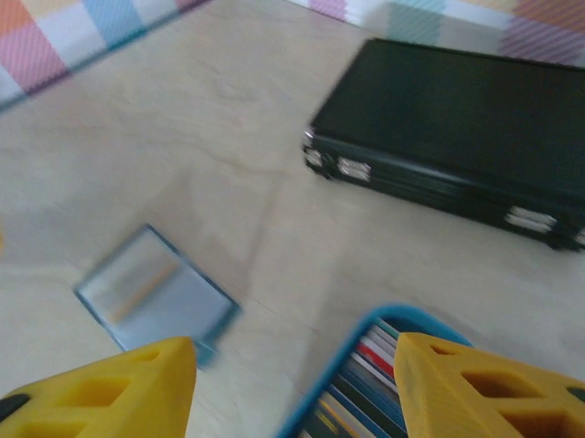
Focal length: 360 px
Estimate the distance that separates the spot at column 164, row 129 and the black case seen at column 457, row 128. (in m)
Around 0.385 m, point to point.
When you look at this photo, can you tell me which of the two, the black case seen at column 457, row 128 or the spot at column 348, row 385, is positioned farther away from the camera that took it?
The black case seen at column 457, row 128, I'd say.
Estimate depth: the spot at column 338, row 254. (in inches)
Estimated at 14.5 in.
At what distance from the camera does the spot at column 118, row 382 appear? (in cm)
It's roughly 7.1 cm from the lens.
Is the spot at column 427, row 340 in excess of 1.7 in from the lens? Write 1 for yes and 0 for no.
1
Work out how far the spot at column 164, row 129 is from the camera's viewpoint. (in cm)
Estimated at 51.6 cm.
